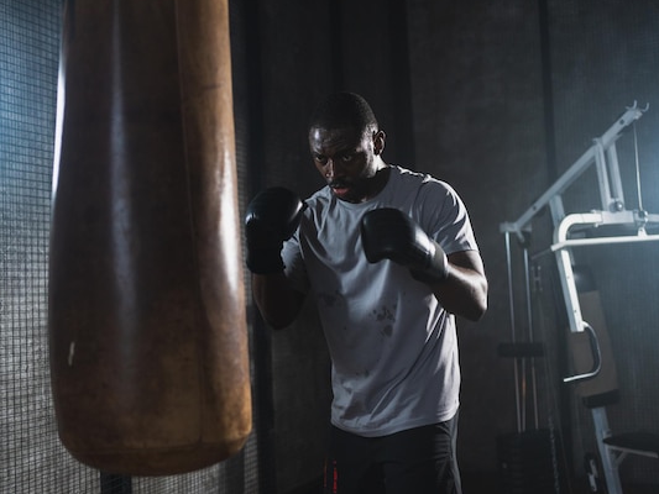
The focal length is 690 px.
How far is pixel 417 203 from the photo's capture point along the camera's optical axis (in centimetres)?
197

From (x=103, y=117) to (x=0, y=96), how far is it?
1.67 metres

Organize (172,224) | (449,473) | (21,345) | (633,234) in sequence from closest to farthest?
(172,224) → (449,473) → (21,345) → (633,234)

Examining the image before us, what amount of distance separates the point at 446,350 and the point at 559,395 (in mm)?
2687

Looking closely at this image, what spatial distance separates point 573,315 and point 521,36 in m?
2.19

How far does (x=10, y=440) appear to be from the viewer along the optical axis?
90.3 inches

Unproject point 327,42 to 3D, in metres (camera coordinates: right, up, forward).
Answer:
(-0.02, 1.33, 4.49)

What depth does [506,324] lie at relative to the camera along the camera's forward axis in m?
4.54

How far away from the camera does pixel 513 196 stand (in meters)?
4.57

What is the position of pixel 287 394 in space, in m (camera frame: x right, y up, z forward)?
(-0.23, -0.82, 3.83)

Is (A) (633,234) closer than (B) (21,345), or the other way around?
(B) (21,345)

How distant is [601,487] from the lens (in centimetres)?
399

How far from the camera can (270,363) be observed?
3.66 meters

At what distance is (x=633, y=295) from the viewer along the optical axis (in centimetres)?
423

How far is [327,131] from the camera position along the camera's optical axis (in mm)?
1935

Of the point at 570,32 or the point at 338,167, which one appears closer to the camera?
the point at 338,167

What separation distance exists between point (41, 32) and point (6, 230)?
2.43 ft

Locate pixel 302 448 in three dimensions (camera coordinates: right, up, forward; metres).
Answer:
(-0.16, -1.16, 3.95)

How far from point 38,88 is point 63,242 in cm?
180

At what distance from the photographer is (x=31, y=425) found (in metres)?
2.38

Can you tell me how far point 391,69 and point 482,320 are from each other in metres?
1.85

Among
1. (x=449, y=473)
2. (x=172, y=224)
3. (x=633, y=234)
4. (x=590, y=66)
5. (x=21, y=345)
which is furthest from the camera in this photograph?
(x=590, y=66)
